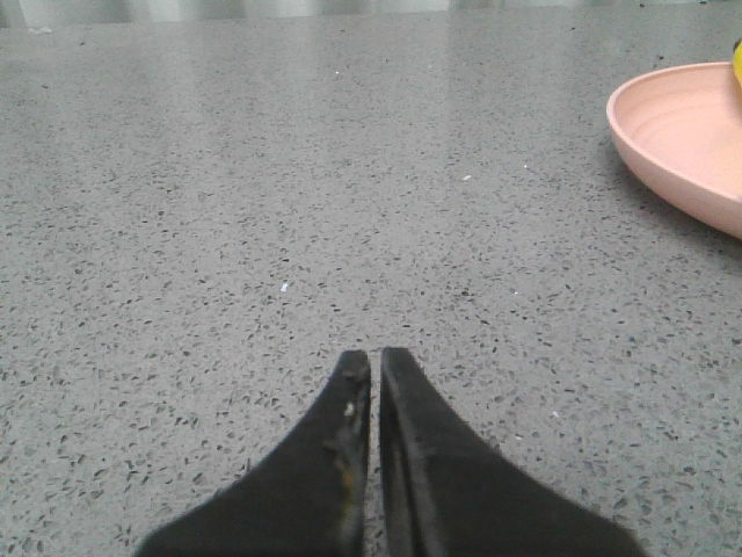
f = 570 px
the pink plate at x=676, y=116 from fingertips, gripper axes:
Right: 17.4 centimeters, up: 3.1 centimeters, forward: 23.0 centimeters
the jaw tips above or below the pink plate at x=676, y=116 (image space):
Below
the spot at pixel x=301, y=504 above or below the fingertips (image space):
Below
